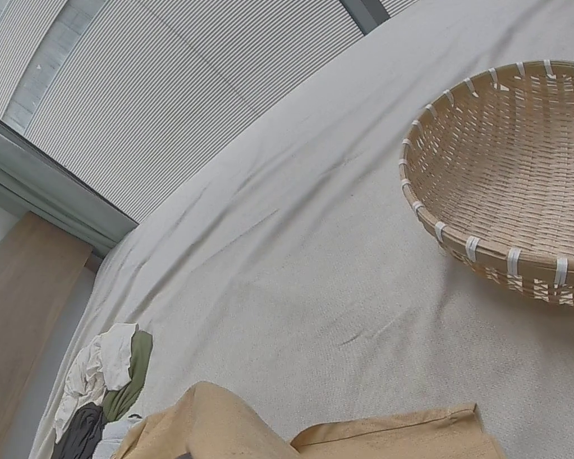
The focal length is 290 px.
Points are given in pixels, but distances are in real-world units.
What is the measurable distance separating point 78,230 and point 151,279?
79.7 centimetres

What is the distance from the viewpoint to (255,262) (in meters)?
0.477

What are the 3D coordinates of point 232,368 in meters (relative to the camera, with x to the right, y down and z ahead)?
(-0.066, 0.182, 0.349)

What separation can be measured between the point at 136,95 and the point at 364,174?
1049 millimetres

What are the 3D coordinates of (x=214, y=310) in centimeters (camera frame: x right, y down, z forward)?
(-11.8, 13.1, 45.8)

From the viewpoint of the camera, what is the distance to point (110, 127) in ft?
3.624

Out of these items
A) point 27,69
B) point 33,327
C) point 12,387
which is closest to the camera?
point 12,387

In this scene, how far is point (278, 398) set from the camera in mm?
283

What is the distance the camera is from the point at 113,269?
3.449 feet

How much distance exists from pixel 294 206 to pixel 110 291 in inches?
30.32

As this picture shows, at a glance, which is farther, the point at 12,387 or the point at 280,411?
the point at 12,387

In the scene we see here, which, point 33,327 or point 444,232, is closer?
point 444,232

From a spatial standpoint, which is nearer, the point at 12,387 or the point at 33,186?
the point at 12,387

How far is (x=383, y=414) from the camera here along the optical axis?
0.218 meters

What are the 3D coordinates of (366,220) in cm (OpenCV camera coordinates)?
(10.4, -1.3, 39.4)

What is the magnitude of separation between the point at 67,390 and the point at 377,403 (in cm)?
67.5

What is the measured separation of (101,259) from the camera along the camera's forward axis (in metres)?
1.282

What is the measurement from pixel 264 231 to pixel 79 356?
50.8 centimetres

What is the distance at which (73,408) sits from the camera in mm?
434

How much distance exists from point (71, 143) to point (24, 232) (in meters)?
0.465

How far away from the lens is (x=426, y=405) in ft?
0.675

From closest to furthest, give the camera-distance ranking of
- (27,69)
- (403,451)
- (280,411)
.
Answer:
(403,451)
(280,411)
(27,69)

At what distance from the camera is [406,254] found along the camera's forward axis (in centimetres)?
32.1
